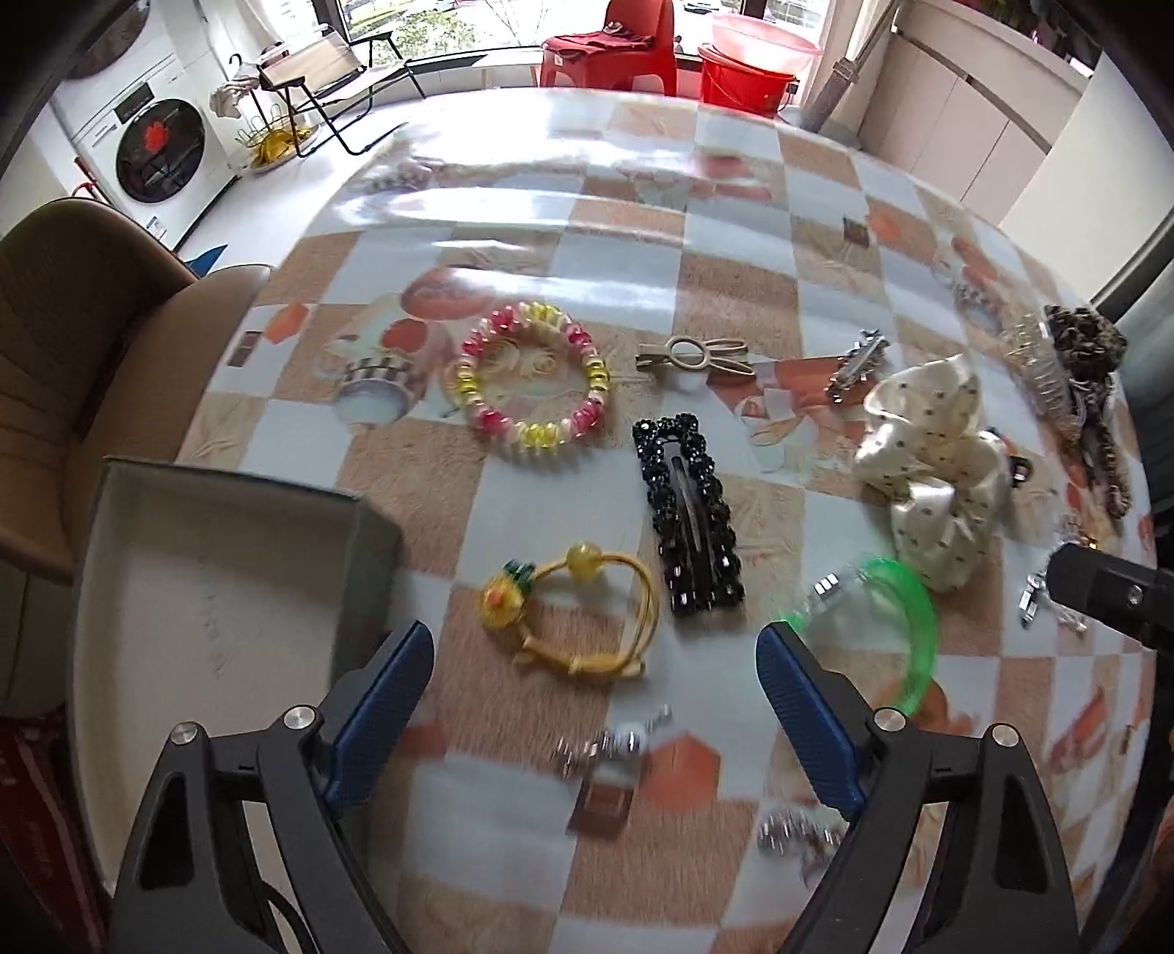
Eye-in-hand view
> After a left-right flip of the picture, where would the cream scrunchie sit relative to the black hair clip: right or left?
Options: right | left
left
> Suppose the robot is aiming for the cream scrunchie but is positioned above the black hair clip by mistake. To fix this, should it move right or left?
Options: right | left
right
